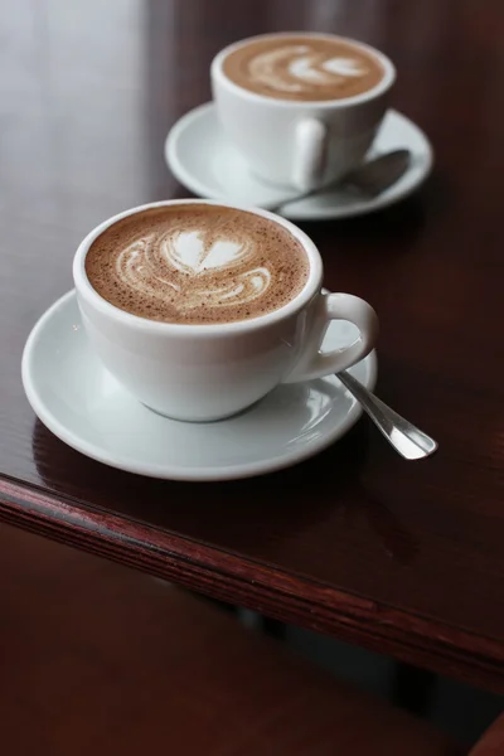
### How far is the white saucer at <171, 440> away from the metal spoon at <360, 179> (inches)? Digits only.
10.0

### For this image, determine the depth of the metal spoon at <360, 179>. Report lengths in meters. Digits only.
0.776

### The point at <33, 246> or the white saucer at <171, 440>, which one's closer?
white saucer at <171, 440>

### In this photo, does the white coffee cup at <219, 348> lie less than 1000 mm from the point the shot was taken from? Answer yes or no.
Yes.

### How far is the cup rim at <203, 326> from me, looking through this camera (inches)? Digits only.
21.8

